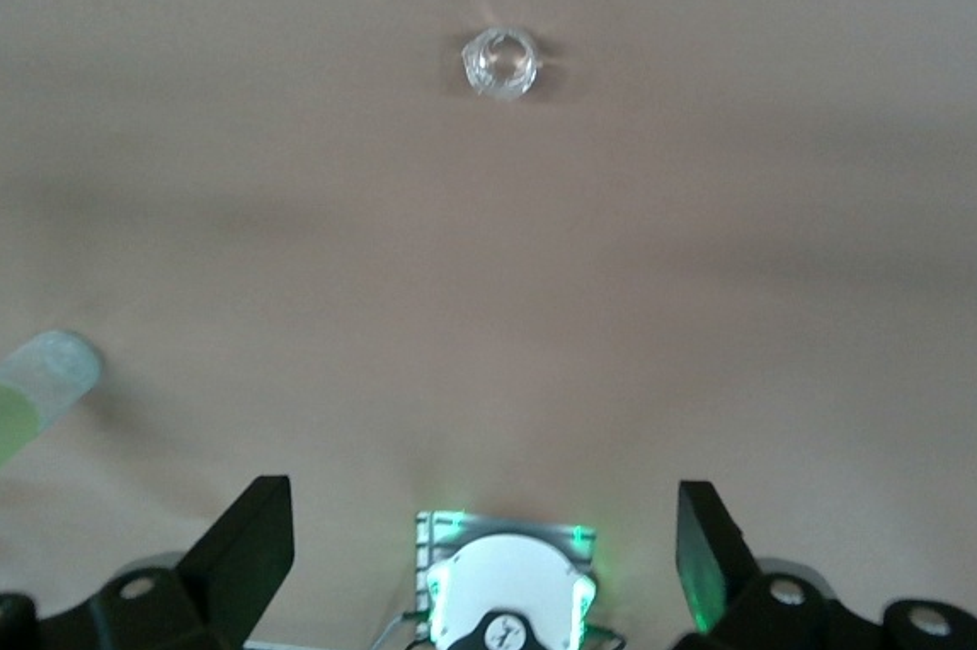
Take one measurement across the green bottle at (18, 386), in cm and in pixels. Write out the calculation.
Physical size ≈ 7.0 cm
Edge pixels: (0, 364), (50, 425)
Apparent size = sqrt((50 - 0)^2 + (425 - 364)^2) = 79 px
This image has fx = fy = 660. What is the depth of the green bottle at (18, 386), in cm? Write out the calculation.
Distance from the camera = focal length * physical size / apparent size = 660 * 7.0 / 79 = 58.5 cm
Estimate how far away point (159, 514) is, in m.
0.750
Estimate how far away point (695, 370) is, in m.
0.619
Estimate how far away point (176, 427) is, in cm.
69.2
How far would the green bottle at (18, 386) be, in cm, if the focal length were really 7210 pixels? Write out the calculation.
Distance from the camera = focal length * physical size / apparent size = 7210 * 7.0 / 79 = 638.9 cm
